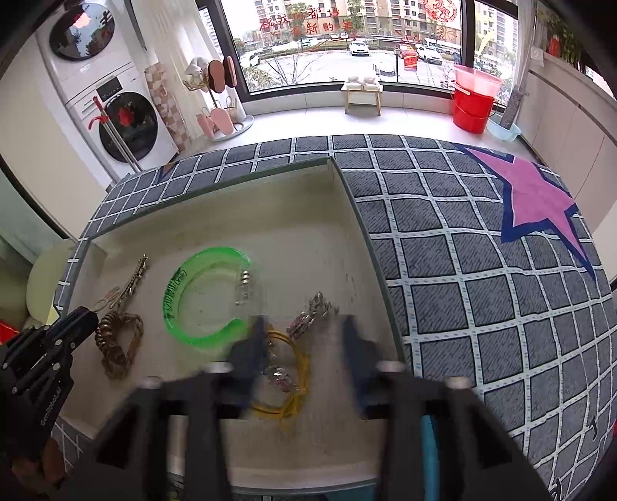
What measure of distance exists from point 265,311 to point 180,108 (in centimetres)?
188.1

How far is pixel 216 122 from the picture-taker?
1.365m

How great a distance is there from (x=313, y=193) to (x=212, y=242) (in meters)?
0.094

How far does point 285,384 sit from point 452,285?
0.126 meters

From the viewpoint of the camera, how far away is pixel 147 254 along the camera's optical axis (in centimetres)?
20.0

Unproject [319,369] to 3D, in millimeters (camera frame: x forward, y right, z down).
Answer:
(126, 10, 61)

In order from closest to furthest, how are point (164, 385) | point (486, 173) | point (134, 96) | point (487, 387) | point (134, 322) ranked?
1. point (164, 385)
2. point (487, 387)
3. point (134, 322)
4. point (486, 173)
5. point (134, 96)

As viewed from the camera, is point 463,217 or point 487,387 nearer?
point 487,387

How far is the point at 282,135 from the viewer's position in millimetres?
1345

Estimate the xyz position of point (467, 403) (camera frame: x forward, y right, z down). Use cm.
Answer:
(5.2, 5.3, 4.5)

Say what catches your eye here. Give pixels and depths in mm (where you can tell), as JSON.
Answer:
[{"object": "brooch", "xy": [311, 315], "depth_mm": 141}, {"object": "bangle", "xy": [201, 293]}]

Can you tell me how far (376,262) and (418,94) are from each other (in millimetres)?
1858

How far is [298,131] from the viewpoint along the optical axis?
4.403 feet

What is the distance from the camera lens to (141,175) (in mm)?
303

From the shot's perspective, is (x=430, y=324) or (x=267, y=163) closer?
(x=430, y=324)

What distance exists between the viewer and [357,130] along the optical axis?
1.258 m

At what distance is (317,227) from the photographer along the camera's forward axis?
18.0cm

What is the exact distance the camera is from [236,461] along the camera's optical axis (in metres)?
0.101
